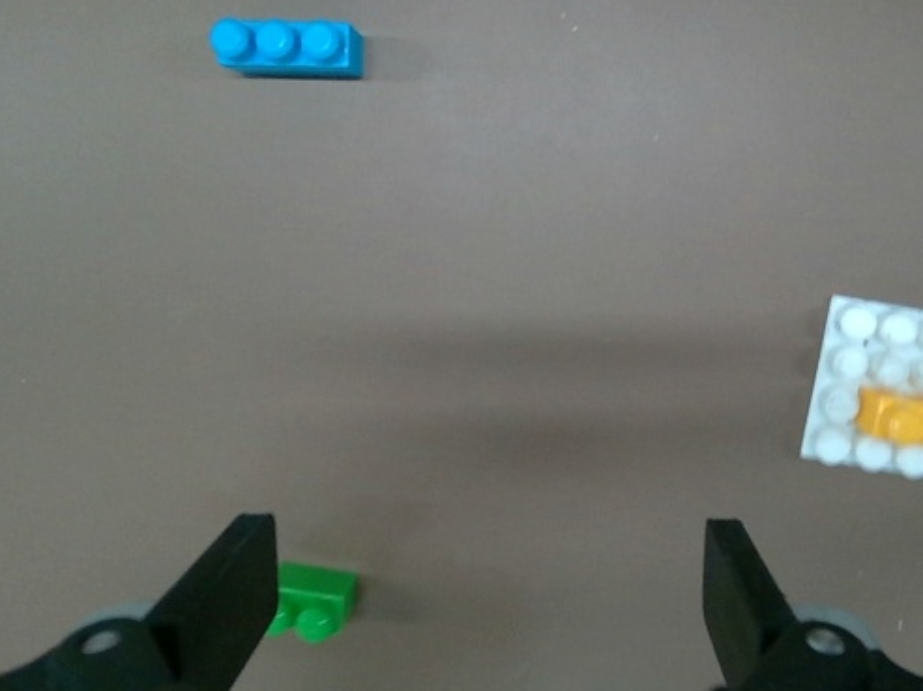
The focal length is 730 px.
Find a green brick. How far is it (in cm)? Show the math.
Location: (315, 603)
Edges: (307, 641), (320, 567)
Apparent size = sqrt((320 - 307)^2 + (641 - 567)^2) = 75 px
True size ≈ 5.5 cm
Distance from the camera = focal length * true size / apparent size = 730 * 5.5 / 75 = 53.5 cm
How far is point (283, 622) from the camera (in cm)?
53.1
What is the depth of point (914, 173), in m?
0.548
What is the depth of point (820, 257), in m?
0.555
